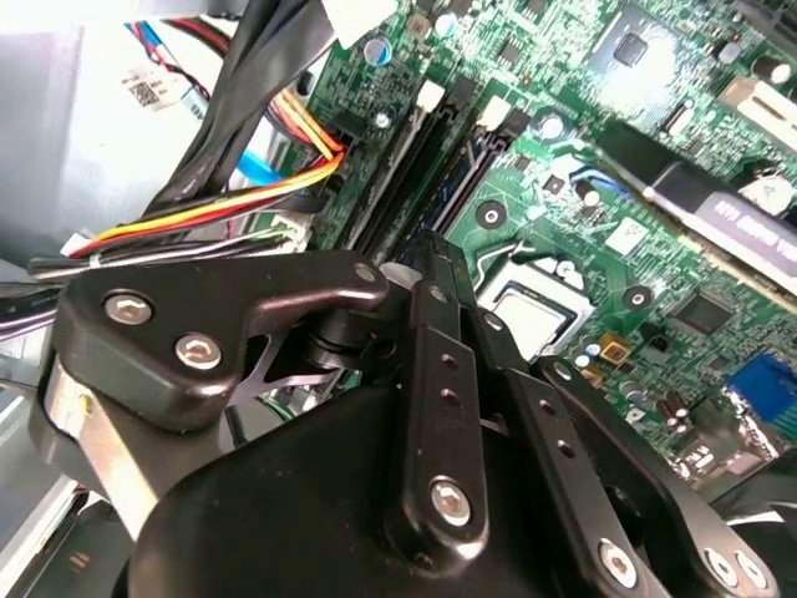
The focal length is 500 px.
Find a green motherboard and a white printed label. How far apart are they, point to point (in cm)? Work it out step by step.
Green motherboard: at (699, 318), depth ~ 21.1 cm
White printed label: at (629, 233), depth ~ 19.4 cm
Difference across the image ~ 5.1 cm
Depth difference = 21.1 - 19.4 = 1.7 cm
Straight-line distance = sqrt(difference across the image**2 + depth difference**2) = sqrt(5.1**2 + 1.7**2) = 5.4 cm
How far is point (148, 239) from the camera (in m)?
0.15
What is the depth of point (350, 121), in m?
0.18
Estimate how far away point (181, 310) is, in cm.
7.9
